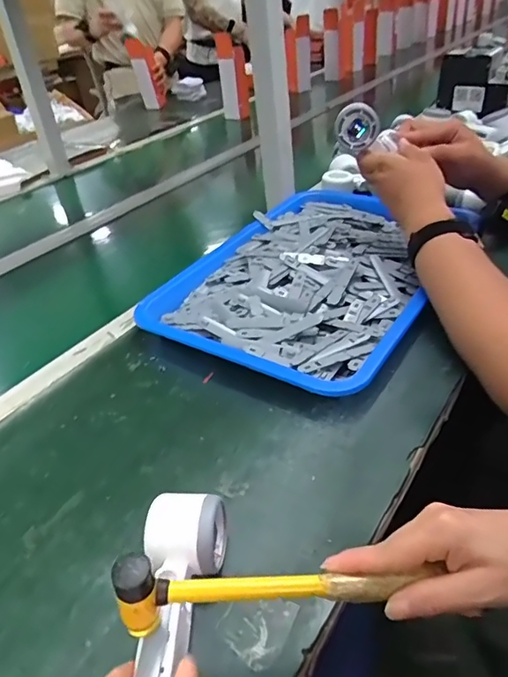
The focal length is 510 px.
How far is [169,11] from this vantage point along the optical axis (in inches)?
78.81

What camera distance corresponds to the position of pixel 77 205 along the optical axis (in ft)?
4.358

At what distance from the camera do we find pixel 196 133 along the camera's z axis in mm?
2514

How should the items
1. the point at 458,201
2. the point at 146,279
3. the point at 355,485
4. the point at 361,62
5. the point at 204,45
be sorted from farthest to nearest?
the point at 204,45
the point at 361,62
the point at 146,279
the point at 458,201
the point at 355,485

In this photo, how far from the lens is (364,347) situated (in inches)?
22.10

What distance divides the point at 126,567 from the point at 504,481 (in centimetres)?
48.7

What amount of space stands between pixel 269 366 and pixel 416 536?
269 mm

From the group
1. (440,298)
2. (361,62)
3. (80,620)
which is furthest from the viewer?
(361,62)

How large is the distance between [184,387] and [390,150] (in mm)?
421

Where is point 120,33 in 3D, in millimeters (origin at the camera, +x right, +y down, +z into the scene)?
(-463, -1055, 1750)

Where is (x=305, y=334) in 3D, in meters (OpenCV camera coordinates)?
(0.060, -0.005, 0.585)

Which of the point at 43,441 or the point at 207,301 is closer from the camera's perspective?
the point at 43,441

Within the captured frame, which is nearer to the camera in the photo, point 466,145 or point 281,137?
point 466,145

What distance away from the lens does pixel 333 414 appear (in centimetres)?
52.4

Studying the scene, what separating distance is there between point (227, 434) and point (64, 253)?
3.805 ft

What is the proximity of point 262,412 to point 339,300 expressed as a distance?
18.6 centimetres

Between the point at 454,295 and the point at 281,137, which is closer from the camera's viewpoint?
the point at 454,295

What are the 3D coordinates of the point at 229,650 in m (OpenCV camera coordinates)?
(-0.017, 0.220, 0.357)

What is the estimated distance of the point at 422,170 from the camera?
2.143ft

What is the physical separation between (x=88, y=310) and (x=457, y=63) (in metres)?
1.299

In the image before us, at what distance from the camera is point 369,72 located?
221.4 cm

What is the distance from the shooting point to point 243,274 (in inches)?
28.11

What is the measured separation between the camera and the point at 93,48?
1.964 metres
